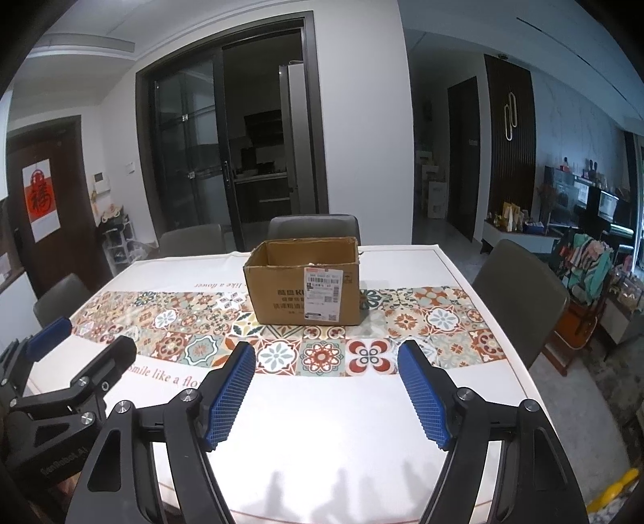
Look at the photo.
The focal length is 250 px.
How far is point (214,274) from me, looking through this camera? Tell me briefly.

Point (214,274) sits about 0.82 m away.

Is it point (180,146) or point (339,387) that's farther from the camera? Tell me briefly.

My answer is point (180,146).

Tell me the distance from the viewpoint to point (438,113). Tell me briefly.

Close to 3.00 m.

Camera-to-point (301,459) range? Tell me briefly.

I'd say 0.27 m.

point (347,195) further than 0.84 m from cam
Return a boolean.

True

